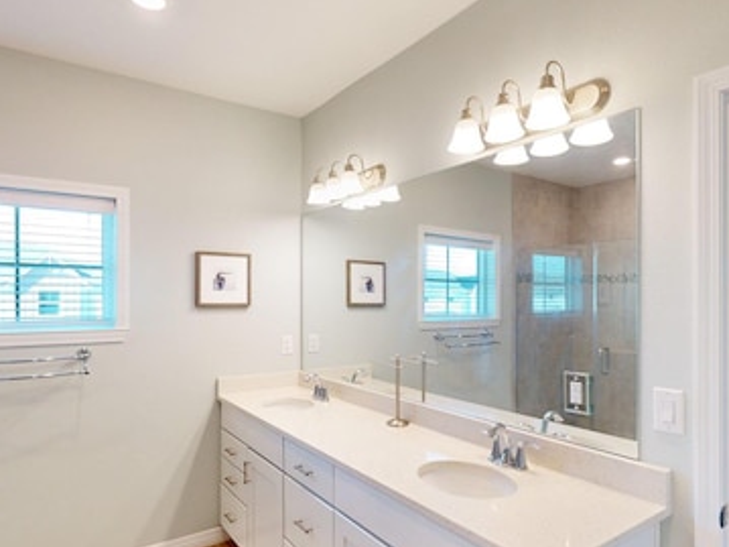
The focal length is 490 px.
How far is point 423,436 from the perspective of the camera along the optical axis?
6.68 ft

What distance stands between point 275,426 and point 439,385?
76 centimetres

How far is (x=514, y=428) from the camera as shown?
1774 mm

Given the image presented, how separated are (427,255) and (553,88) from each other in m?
0.95

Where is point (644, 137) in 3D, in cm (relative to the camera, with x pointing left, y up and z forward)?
(-83, 40, 145)

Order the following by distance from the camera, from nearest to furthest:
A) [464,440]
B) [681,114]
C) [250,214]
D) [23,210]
[681,114], [464,440], [23,210], [250,214]

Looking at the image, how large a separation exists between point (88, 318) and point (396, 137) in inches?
72.3

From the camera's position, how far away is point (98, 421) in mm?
2491

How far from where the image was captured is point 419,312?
237cm

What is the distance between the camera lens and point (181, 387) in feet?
8.93

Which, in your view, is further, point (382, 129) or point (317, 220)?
point (317, 220)

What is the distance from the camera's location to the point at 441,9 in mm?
2060

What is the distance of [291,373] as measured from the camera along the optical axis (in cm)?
308

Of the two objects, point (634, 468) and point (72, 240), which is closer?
point (634, 468)

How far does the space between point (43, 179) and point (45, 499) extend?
1538 millimetres

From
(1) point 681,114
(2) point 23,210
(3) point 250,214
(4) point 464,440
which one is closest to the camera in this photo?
(1) point 681,114

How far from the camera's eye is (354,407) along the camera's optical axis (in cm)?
257

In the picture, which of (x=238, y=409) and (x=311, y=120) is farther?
(x=311, y=120)

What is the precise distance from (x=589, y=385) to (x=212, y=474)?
86.0 inches

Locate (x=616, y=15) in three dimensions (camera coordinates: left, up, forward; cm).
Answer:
(-77, 78, 153)

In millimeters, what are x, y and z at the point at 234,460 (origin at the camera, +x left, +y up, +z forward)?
(694, -1010, 2614)

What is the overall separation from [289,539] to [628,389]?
147 centimetres

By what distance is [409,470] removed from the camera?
1.61 m
